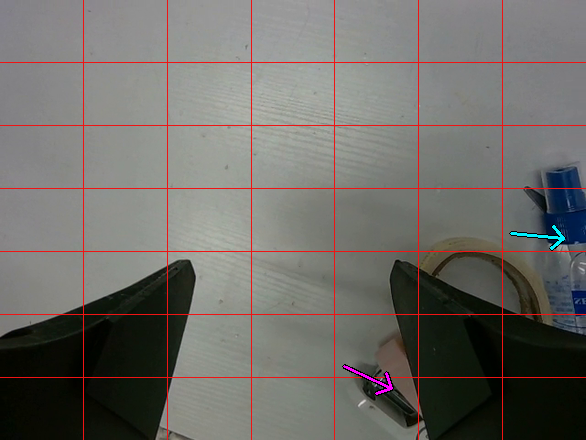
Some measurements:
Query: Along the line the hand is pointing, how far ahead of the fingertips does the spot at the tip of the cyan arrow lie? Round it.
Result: 0.03 meters.
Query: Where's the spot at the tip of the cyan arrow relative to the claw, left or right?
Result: Right.
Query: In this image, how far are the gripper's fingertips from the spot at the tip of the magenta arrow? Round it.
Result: 0.11 meters.
